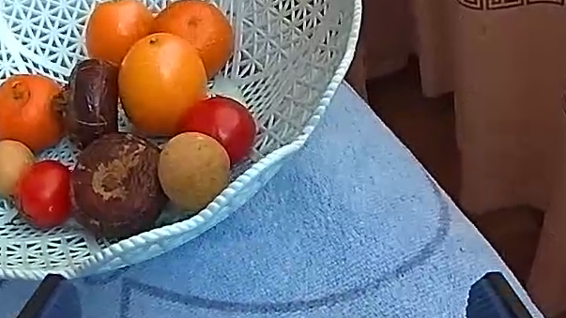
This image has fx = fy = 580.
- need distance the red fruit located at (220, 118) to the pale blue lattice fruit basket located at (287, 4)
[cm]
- 7.3 centimetres
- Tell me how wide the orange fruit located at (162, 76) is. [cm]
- 3.3 centimetres
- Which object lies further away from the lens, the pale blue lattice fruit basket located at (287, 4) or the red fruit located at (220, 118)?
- the pale blue lattice fruit basket
